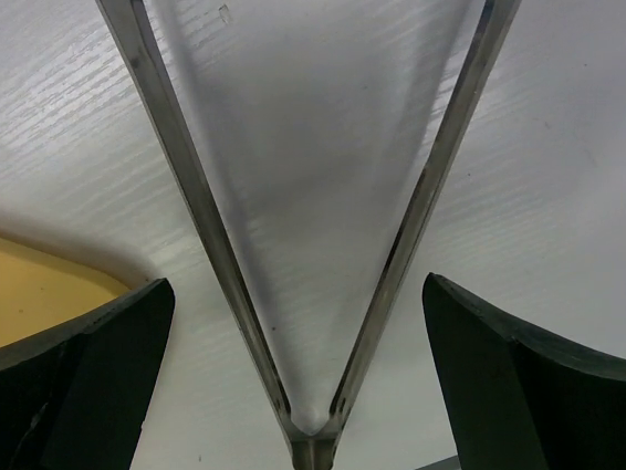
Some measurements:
Which of the point at 33,121 and the point at 524,282 is at the greater distance from the camera? -> point at 524,282
The point at 588,105 or the point at 618,347, which one's closer? -> point at 588,105
does the camera sit more than 300 millimetres from the point at 200,290
True or false? -> false
What distance is the point at 507,345 from the camera at (millimeters)? Roughly is fine. Just the number. -> 87
Need depth of the point at 525,347 from the camera. Report lengths in millimeters. Roughly is fine. Just the number. -> 85
